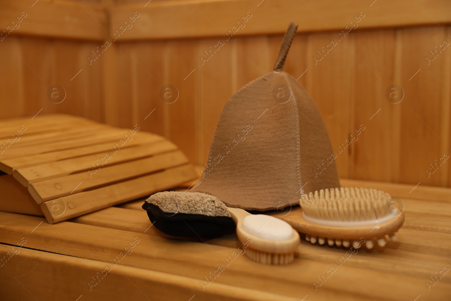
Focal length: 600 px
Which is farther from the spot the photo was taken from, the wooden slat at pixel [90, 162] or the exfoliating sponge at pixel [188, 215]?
The wooden slat
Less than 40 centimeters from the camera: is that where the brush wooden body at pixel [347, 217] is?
No
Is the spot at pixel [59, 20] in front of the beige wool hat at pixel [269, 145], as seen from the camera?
No
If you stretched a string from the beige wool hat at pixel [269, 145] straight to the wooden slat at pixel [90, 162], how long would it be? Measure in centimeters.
Approximately 35.5 centimeters
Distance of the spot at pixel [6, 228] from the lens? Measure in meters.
Approximately 1.017 meters
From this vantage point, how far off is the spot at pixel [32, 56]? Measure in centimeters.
Approximately 143.3 centimeters
